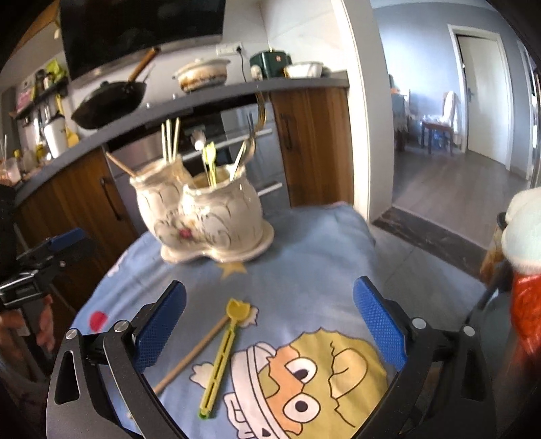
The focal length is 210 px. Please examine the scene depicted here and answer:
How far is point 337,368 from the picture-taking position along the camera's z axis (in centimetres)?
13.9

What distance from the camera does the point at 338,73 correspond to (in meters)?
0.775

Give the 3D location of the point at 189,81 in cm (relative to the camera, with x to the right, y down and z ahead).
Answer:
(-34.1, -59.5, 68.0)

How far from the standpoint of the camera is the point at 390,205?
1.208 metres

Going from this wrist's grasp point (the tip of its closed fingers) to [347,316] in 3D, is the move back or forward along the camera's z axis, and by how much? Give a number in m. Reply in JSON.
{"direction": "forward", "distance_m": 0.053}

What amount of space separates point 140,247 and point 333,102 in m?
0.935

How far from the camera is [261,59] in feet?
2.984

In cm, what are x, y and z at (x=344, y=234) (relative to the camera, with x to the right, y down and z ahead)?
(10.4, 1.6, 28.3)

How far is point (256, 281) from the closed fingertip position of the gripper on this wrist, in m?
0.127

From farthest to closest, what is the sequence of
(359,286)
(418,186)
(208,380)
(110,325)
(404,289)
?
(418,186) → (404,289) → (110,325) → (208,380) → (359,286)

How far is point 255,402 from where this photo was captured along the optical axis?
12.6cm

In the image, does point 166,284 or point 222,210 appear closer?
point 222,210

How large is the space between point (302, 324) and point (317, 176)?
0.819 metres

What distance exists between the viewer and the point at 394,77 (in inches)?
89.34

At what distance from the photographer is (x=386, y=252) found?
0.899m

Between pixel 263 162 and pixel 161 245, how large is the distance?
1.691 ft

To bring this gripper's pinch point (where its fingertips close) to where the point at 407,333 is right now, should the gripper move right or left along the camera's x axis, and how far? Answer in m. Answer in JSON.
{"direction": "right", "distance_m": 0.051}

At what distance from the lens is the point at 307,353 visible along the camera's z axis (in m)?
0.159

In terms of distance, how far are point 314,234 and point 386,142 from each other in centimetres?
98.4

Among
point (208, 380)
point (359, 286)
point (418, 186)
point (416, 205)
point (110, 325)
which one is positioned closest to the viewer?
point (359, 286)

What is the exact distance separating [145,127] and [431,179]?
207.5 centimetres

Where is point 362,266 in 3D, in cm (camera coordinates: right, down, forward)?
(10.9, 5.2, 22.9)

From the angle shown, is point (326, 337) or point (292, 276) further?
point (292, 276)

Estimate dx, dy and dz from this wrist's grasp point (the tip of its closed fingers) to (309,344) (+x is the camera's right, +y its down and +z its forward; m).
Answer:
(0.035, 0.076, 0.038)

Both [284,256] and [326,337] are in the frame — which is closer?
[326,337]

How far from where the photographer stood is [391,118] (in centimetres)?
90.9

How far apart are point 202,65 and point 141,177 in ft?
2.434
